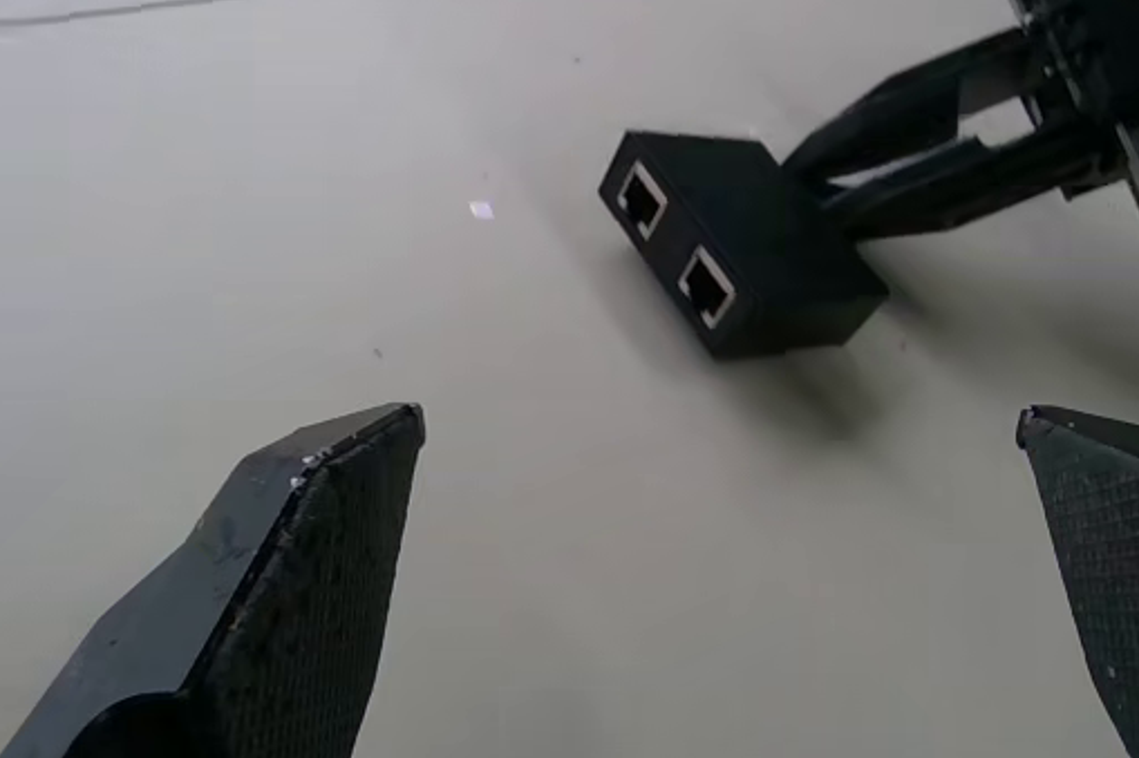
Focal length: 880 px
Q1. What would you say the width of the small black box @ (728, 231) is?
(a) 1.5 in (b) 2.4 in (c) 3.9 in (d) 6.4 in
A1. b

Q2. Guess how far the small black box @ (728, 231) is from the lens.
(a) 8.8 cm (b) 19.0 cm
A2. b

